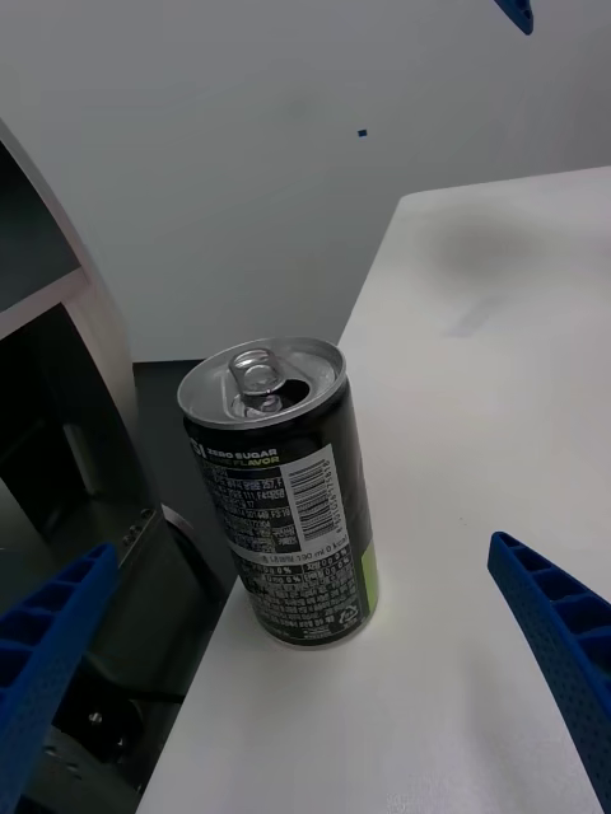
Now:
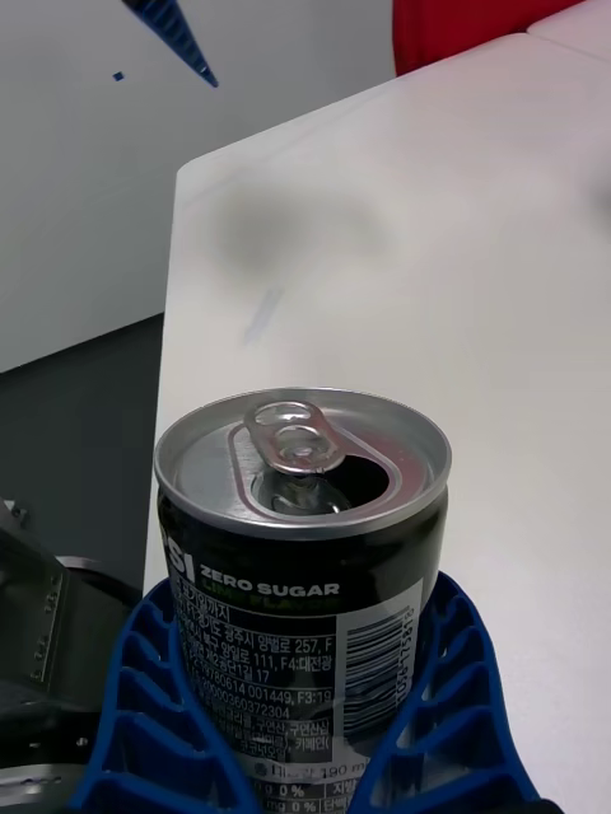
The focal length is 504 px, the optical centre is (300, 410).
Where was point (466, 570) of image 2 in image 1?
out of view
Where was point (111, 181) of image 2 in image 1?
[320, 220]
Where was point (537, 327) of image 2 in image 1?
out of view
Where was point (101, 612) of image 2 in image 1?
[174, 578]
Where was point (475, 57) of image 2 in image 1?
out of view
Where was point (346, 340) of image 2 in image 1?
[580, 364]
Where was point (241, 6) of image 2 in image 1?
[498, 96]
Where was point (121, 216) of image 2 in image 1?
[316, 255]
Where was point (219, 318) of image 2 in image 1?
[420, 312]
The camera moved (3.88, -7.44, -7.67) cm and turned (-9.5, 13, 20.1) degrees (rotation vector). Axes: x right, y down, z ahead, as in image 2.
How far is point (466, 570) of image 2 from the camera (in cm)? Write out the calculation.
Match in image 1: out of view, so can't triangulate
Depth by eye ≈ 26.6 cm
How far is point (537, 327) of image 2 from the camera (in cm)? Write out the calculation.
Match in image 1: out of view, so can't triangulate
Depth by eye ≈ 37.1 cm
